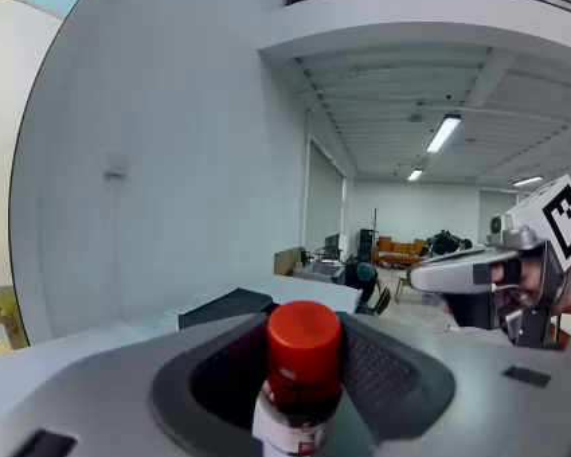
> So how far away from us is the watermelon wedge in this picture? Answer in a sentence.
This image doesn't seem to have a watermelon wedge in it.
